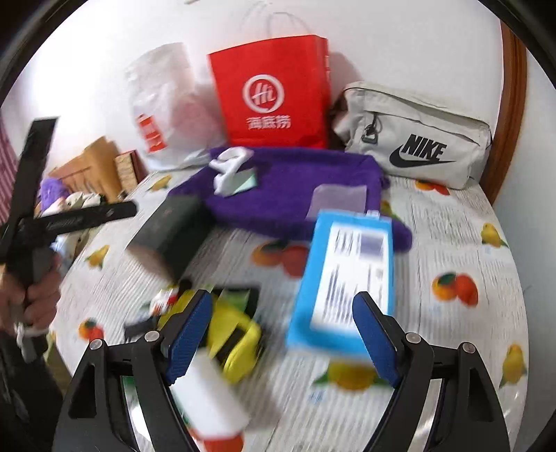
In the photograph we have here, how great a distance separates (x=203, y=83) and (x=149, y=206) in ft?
1.232

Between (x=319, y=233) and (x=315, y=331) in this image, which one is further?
(x=319, y=233)

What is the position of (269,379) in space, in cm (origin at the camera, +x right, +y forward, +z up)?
(-1.3, 18.0, -14.3)

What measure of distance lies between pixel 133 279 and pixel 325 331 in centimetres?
30.1

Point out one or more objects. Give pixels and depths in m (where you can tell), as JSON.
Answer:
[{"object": "small translucent mesh pouch", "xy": [339, 200]}, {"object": "blue box", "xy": [344, 275], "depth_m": 0.188}]

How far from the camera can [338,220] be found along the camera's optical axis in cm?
23.3

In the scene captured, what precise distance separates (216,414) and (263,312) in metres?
0.128

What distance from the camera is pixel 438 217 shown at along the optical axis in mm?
298

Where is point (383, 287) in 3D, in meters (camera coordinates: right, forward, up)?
(0.091, 0.174, -0.046)

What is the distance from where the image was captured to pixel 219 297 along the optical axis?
21.1 cm

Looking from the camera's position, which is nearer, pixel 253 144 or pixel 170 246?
pixel 170 246

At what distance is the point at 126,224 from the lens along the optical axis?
38.1cm

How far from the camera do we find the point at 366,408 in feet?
0.473

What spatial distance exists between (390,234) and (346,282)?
0.265 feet

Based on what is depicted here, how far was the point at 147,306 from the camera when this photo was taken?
0.246 metres

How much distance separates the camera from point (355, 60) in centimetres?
34.2

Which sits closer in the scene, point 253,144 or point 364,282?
point 364,282

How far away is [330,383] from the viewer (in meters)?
0.170
